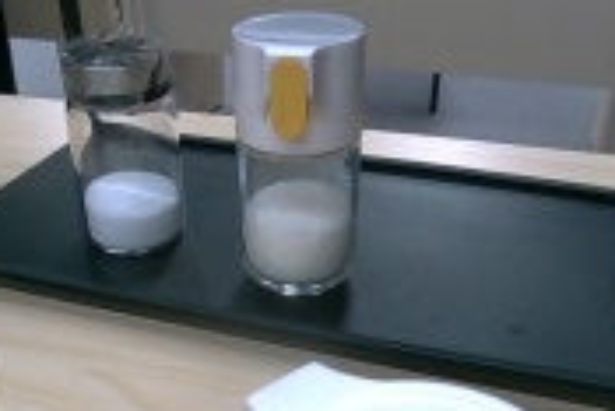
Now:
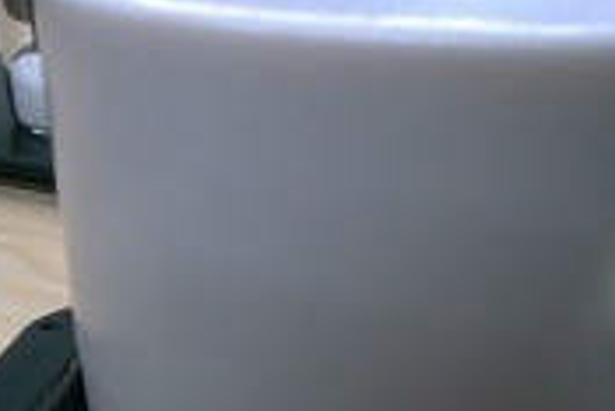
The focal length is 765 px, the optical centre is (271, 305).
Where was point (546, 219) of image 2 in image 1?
out of view
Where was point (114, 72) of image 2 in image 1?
out of view
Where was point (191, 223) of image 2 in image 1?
out of view
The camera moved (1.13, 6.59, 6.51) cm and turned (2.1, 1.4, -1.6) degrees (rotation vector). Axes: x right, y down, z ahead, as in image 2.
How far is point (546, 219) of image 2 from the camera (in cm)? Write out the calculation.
Same point in image 1: out of view, so can't triangulate
Depth by eye ≈ 3.8 cm
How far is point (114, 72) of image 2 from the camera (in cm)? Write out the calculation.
Same point in image 1: out of view, so can't triangulate
Depth by eye ≈ 4.0 cm
